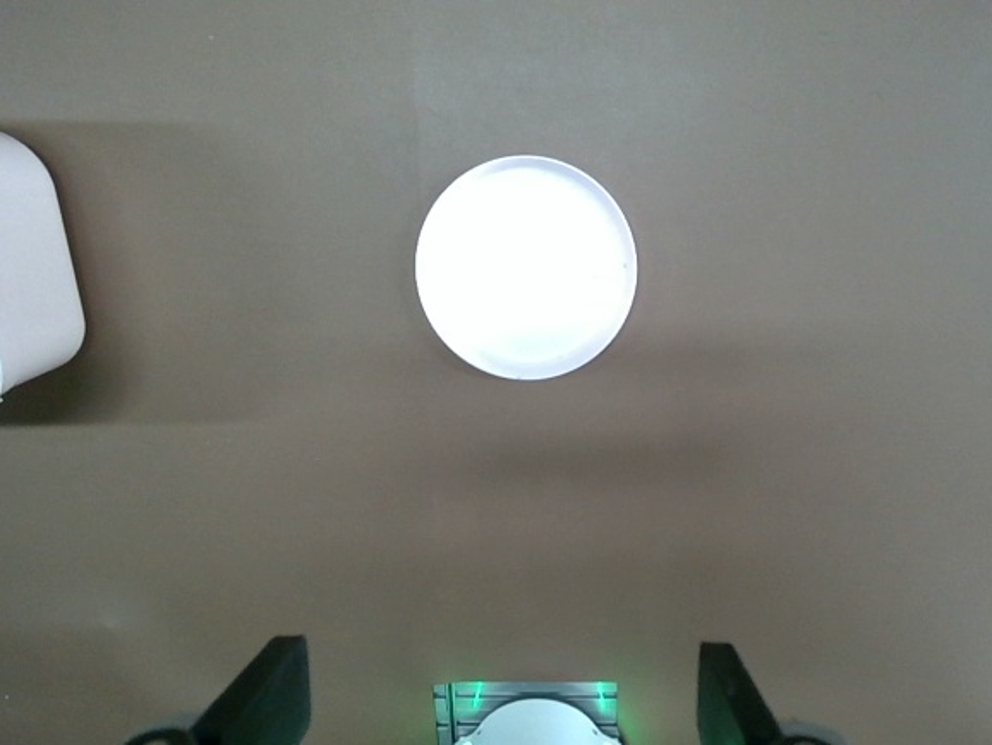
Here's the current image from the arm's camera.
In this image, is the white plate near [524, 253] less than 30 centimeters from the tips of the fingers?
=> no
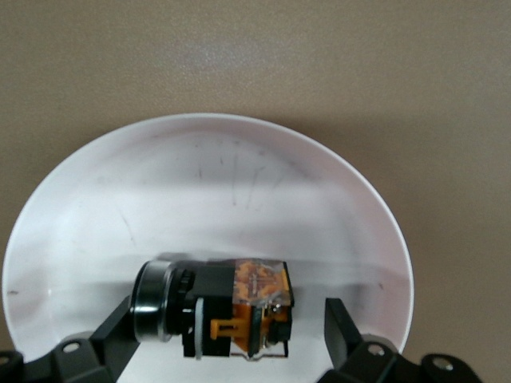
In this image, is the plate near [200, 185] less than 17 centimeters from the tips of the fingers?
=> yes
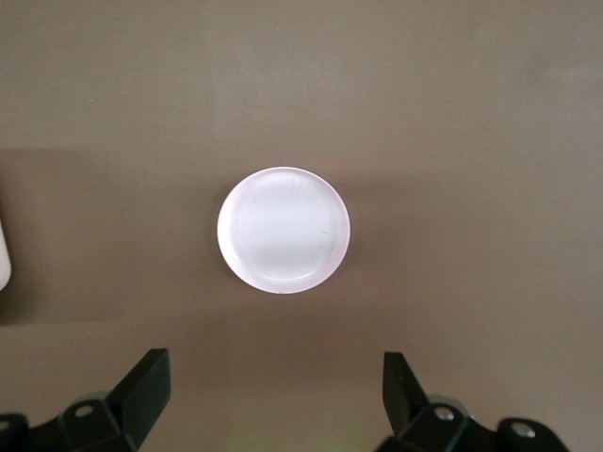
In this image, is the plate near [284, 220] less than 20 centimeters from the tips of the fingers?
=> no
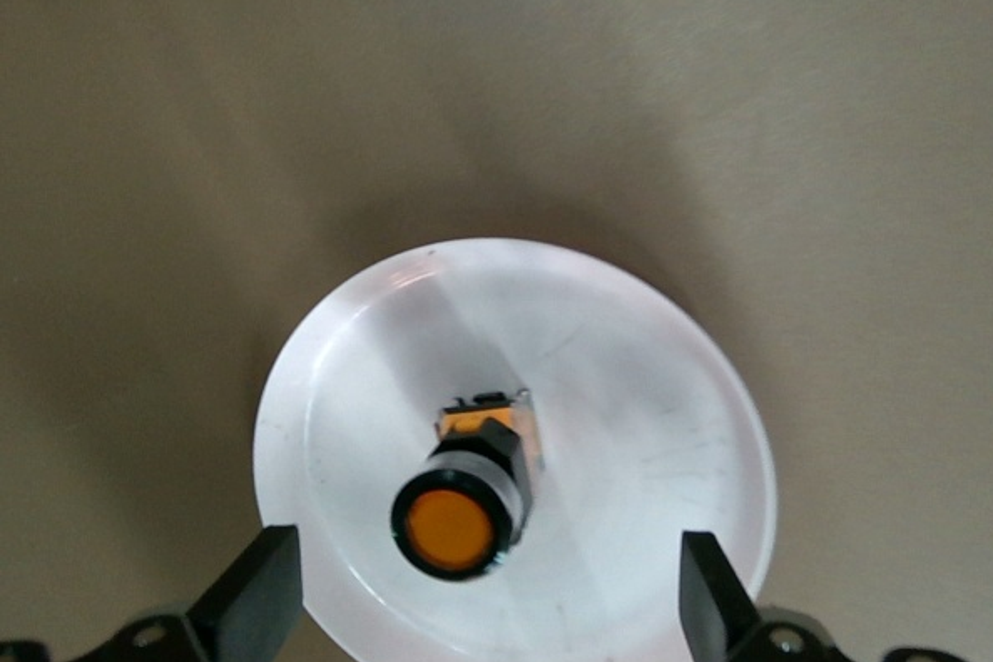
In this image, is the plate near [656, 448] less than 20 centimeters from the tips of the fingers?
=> yes
